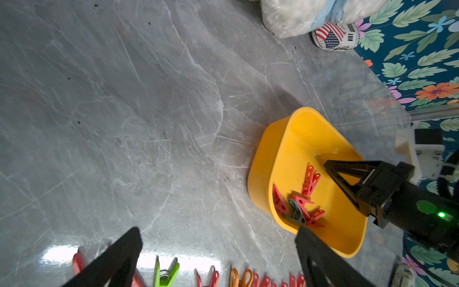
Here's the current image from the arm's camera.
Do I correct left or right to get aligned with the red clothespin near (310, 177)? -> My answer: right.
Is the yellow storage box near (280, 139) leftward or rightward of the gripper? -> It's right for the yellow storage box near (280, 139).
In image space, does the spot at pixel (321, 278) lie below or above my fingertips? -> In the photo, the spot at pixel (321, 278) is below the fingertips.
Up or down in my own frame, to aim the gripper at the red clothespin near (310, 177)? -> Shift down.
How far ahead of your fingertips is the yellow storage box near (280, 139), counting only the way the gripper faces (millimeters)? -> It's 125 millimeters.
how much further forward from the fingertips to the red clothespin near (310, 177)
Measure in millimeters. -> About 187 millimeters.
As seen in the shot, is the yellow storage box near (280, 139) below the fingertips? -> No.
